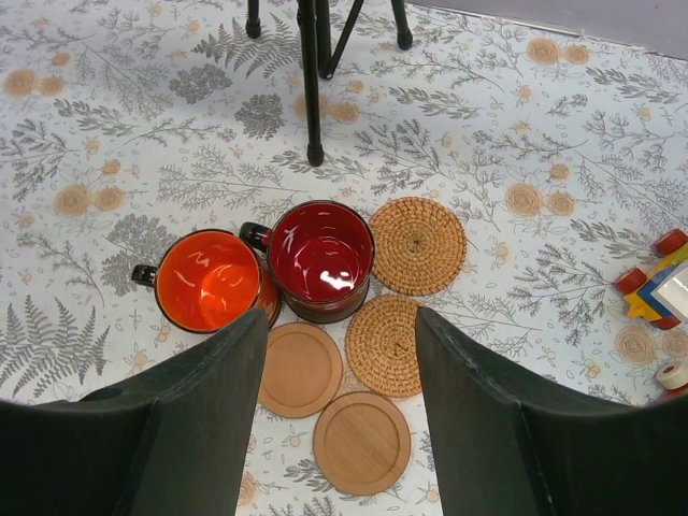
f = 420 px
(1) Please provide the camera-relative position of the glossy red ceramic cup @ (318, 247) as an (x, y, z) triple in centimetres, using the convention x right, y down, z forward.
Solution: (-2.6, -1.5, 42.2)
